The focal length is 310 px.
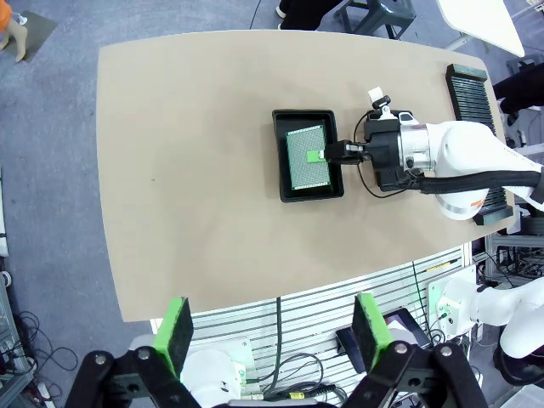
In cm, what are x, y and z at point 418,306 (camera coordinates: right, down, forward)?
(46.7, 31.7, 87.0)

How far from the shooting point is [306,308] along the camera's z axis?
0.780 meters

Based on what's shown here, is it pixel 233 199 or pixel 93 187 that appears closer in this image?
pixel 233 199

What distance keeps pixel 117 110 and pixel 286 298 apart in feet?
1.969

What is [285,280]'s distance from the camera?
2.060 feet

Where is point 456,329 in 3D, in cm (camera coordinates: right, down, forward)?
(60.6, 40.4, 83.0)

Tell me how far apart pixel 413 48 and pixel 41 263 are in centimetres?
182.7

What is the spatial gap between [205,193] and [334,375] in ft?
2.116

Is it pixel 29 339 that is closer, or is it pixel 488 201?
pixel 488 201

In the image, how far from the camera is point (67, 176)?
1.277 metres

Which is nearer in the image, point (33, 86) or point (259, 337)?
point (259, 337)

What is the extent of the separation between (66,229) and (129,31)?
3.618ft

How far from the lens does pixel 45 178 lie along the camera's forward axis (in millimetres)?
1244

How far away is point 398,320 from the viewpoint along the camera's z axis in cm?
81.4

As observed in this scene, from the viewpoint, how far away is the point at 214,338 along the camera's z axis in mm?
715

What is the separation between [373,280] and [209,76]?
2.238ft

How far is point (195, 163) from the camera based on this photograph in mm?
590

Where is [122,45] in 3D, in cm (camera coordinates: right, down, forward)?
(-33.2, -35.8, 55.3)

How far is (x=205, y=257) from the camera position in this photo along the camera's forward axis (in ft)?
1.937

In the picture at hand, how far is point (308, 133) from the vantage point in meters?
0.591

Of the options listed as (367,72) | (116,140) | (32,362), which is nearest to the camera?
(116,140)

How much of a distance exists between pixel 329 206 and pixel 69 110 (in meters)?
1.415

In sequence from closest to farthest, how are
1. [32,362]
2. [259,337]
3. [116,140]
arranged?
[116,140] → [259,337] → [32,362]
